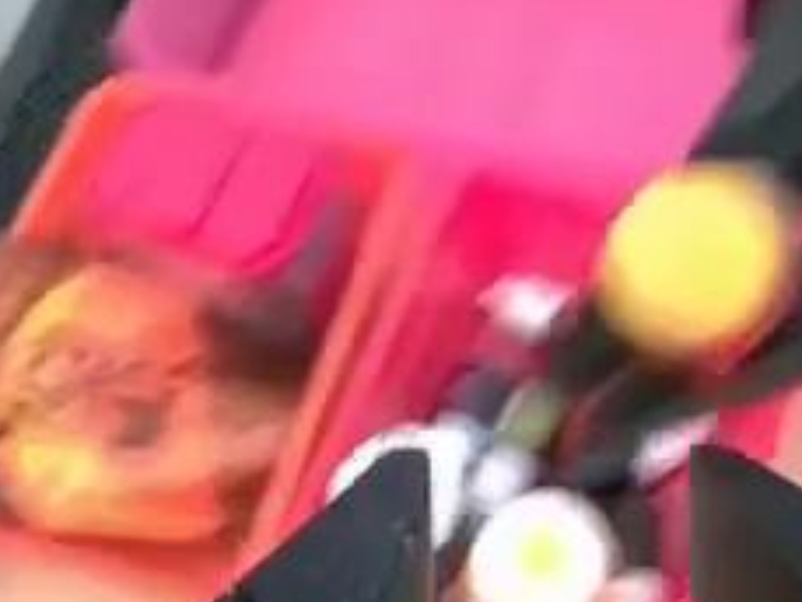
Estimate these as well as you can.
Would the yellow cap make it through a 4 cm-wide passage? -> yep
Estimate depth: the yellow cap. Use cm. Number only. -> 12.7
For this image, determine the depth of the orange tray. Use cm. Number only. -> 33.7
